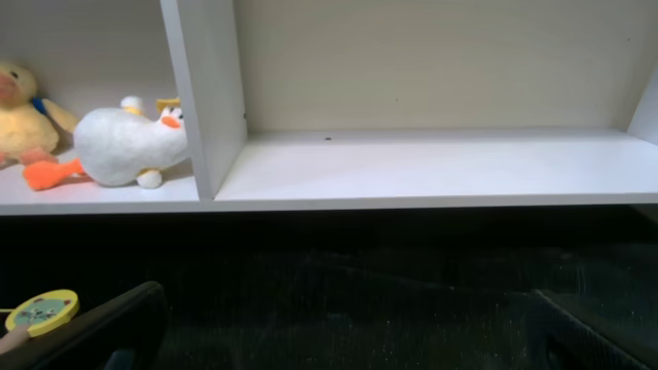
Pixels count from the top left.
gripper move toward the rattle at (38,310): 259 mm to the left; 163 mm down; 132 mm forward
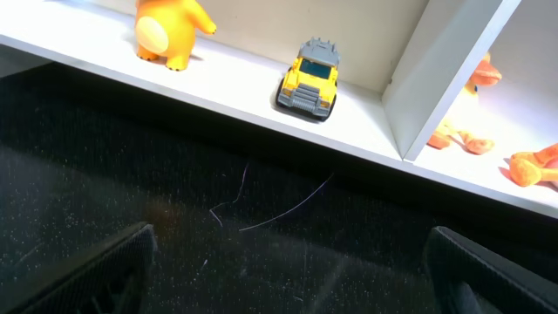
gripper move toward the toy truck at (309,80): 23 mm to the right; 15 mm up; 229 mm forward
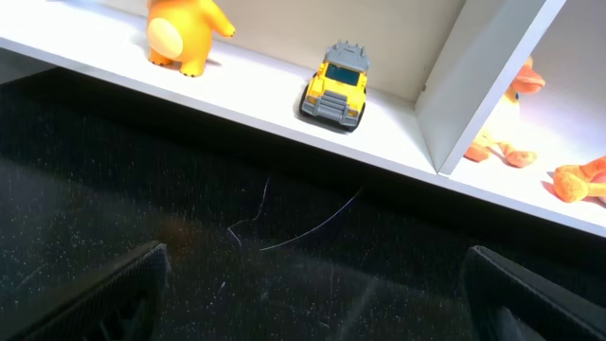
gripper move toward the yellow truck at (336,84): 23 mm to the right; 17 mm up; 232 mm forward
